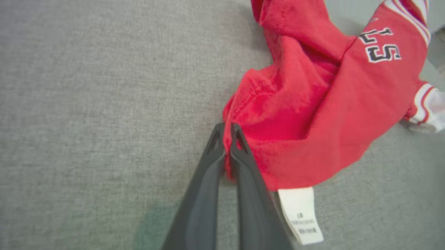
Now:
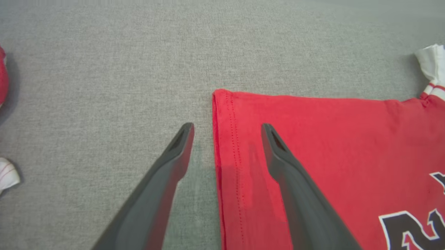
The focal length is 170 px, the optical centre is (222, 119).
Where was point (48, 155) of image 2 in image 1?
out of view
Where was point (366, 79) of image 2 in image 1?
hidden
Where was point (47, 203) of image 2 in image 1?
out of view
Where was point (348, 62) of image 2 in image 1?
hidden
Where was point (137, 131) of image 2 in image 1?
[60, 13]
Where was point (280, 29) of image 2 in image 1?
out of view
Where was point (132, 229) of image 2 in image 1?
on the gripper
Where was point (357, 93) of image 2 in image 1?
hidden
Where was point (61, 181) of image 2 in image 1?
out of view
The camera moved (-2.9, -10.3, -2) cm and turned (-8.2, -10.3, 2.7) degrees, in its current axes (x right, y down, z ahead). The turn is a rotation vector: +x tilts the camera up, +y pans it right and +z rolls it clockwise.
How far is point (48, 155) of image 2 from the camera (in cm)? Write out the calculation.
Same point in image 1: out of view, so can't triangulate
Depth by eye ≈ 13.6 cm
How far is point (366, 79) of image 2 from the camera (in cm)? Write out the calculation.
Same point in image 1: hidden, so can't triangulate
Depth by eye ≈ 19.8 cm
